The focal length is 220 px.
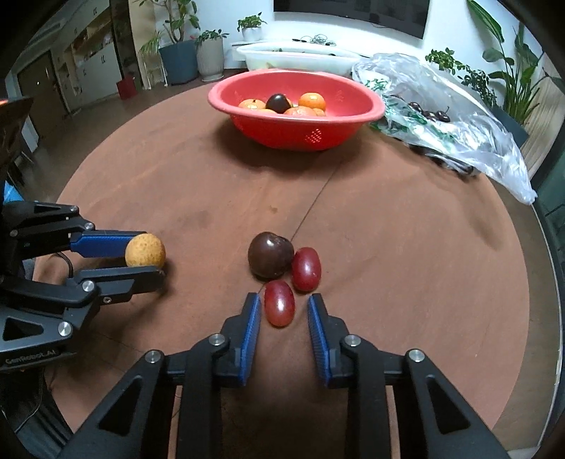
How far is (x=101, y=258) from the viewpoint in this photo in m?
0.135

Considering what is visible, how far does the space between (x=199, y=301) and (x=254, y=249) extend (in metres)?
0.050

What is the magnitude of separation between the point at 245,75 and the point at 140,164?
18.0cm

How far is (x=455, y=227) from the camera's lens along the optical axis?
0.550 ft

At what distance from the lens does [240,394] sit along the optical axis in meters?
0.100

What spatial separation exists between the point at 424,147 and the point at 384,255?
0.188 m

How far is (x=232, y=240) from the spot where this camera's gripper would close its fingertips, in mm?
59

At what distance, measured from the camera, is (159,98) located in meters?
1.548

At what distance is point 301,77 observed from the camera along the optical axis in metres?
0.245

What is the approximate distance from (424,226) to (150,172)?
28.2 cm

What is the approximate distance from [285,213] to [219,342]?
11.3cm

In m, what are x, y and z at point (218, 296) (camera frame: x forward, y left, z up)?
(0.131, 0.041, -0.033)

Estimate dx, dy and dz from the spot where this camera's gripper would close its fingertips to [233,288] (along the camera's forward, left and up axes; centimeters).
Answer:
(0.5, 3.3, 0.9)

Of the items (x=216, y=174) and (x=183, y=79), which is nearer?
(x=216, y=174)

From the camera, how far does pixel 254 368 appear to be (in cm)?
10.9

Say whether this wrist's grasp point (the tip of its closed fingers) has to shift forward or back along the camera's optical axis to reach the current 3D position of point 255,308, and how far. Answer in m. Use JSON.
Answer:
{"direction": "back", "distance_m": 0.024}

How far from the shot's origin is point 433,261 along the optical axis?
0.484 ft

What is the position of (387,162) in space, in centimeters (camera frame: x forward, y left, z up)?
(21.1, -11.8, 9.3)

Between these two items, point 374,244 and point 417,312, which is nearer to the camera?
point 417,312

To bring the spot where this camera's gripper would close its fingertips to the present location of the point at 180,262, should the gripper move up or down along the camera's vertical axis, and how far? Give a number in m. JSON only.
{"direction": "up", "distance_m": 0.024}

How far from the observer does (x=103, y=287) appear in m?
0.083

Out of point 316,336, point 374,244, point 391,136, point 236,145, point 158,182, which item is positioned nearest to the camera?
point 316,336

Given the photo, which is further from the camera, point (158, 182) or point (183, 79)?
point (183, 79)

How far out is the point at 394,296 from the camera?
13.3 cm

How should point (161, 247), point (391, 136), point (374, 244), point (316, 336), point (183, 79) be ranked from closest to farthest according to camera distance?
point (316, 336), point (161, 247), point (374, 244), point (391, 136), point (183, 79)

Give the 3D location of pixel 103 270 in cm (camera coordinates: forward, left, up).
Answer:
(8.6, 9.7, -1.4)

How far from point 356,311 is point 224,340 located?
0.086 metres
